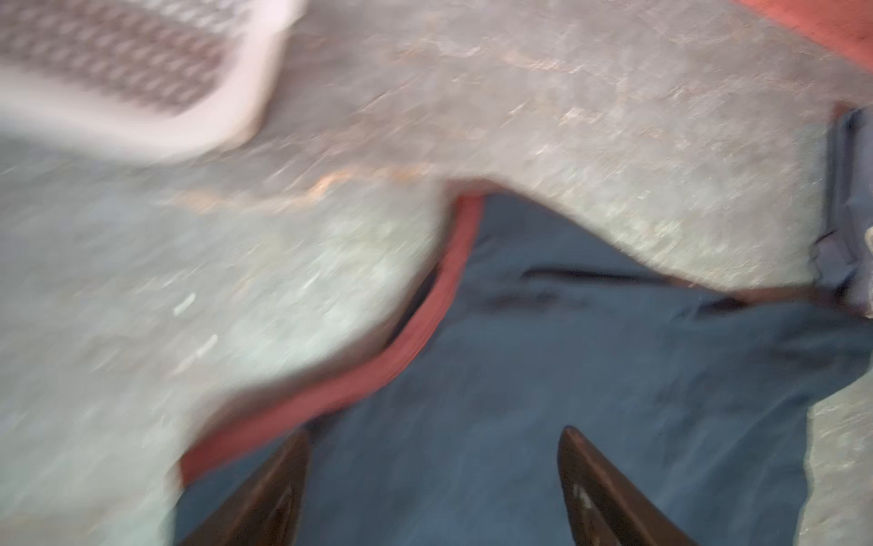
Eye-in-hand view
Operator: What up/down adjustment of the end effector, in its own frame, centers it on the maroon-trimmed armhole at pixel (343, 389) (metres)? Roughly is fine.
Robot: Down by 0.08 m
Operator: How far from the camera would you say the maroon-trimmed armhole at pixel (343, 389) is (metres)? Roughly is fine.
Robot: Around 0.21 m
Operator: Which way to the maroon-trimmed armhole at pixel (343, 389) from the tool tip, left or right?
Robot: Left
